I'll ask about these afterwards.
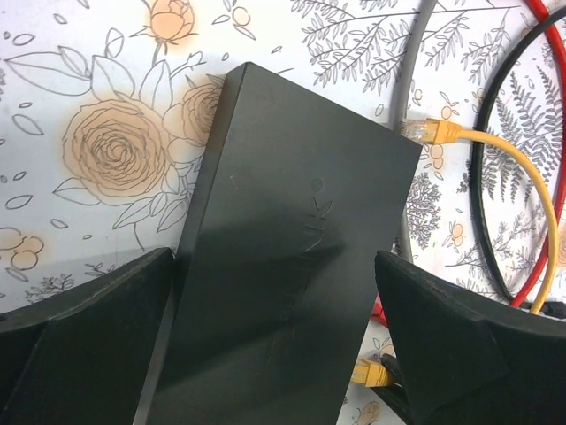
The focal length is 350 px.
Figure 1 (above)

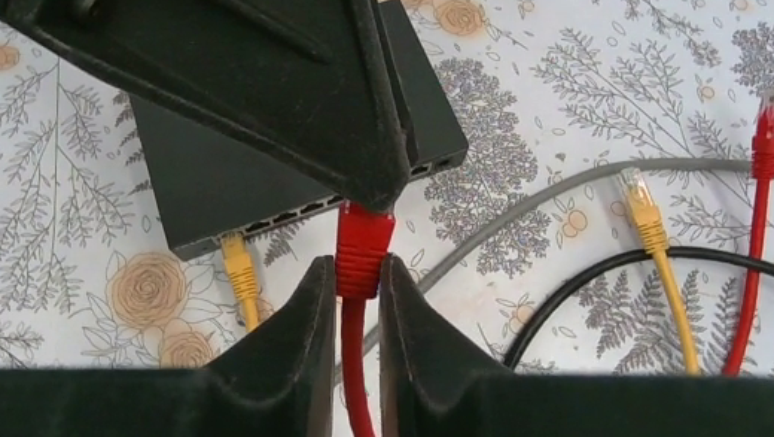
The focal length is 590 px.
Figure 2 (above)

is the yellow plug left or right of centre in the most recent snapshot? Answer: right
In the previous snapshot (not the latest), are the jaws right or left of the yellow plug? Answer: left
